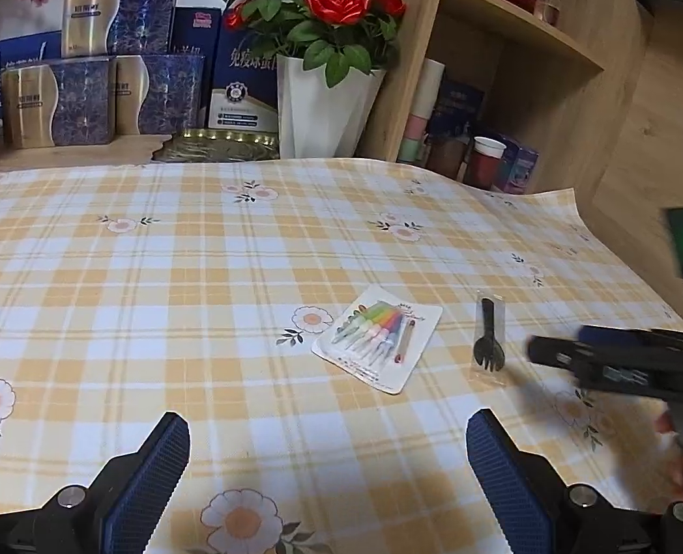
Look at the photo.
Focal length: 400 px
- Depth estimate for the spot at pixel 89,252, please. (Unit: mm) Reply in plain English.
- Maybe 307 mm.
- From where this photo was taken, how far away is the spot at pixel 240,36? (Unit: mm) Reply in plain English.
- Depth: 667 mm.
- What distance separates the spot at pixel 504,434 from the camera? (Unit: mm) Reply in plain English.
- 95 mm or so.
